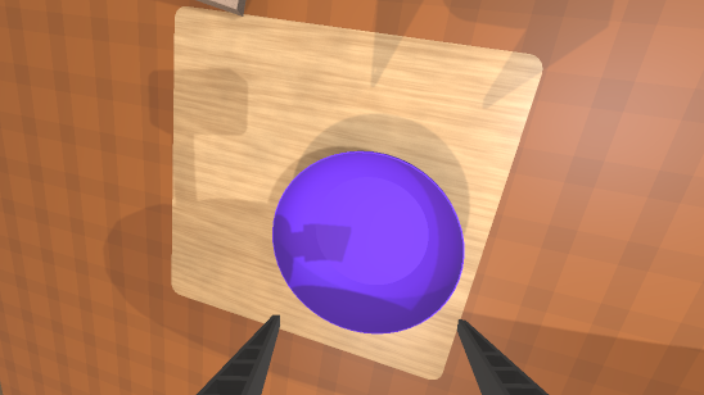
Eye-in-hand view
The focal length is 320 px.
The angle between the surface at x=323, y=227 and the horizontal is 0 deg.
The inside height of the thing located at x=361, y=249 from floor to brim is 3.6 cm.
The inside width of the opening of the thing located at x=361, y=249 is 15.5 cm.
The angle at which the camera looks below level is 70 deg.
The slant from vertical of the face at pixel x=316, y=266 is 53 deg.
